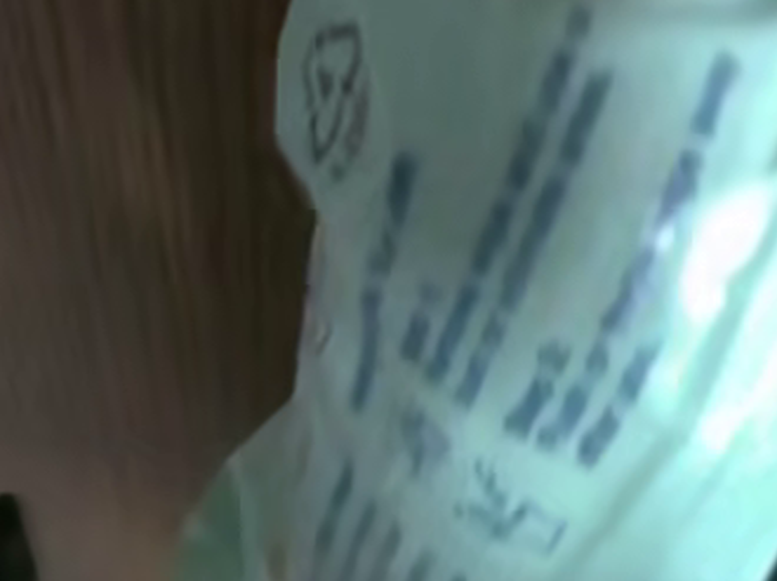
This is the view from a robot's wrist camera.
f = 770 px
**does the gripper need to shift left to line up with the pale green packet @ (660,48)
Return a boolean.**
false

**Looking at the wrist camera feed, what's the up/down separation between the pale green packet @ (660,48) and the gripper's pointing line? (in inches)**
2.5 inches up

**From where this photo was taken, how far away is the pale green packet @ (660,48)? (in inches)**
1.5 inches

